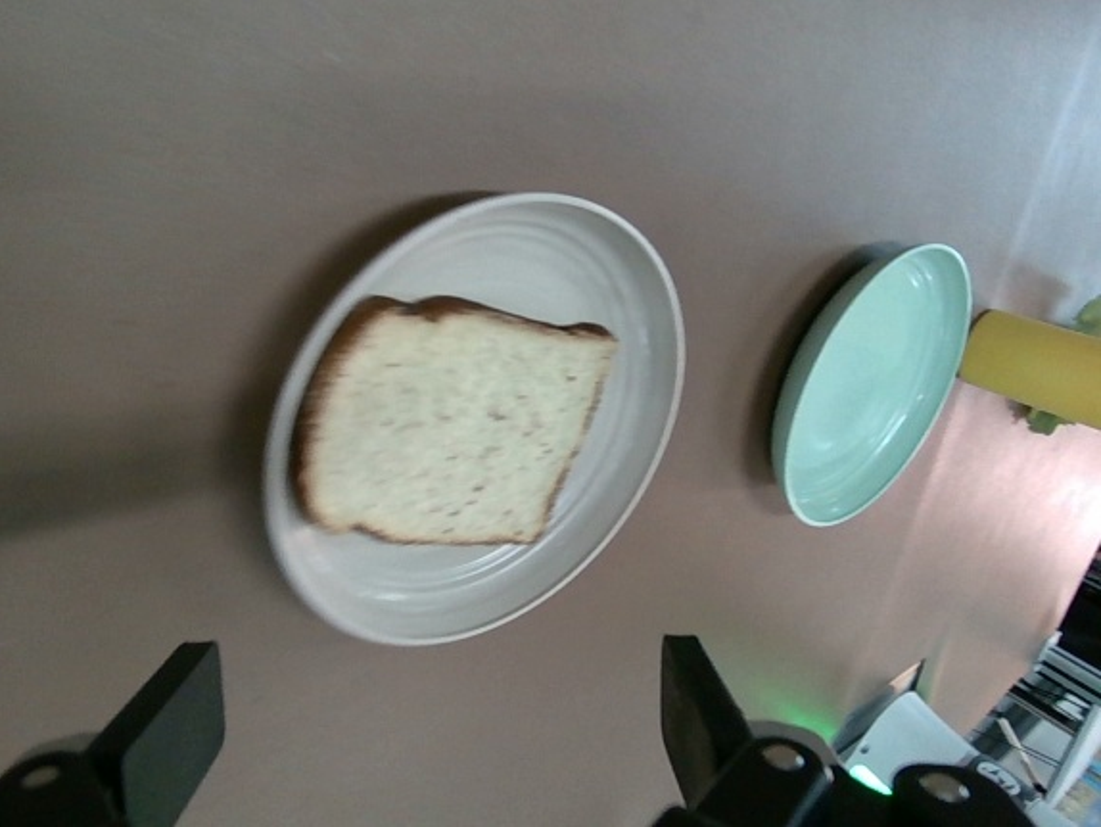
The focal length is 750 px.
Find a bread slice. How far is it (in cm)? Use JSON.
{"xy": [445, 413], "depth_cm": 29.3}
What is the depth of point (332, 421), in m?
0.260
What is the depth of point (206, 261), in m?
0.237
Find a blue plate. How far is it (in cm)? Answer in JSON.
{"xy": [877, 361], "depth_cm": 51.3}
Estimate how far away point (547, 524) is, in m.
0.363
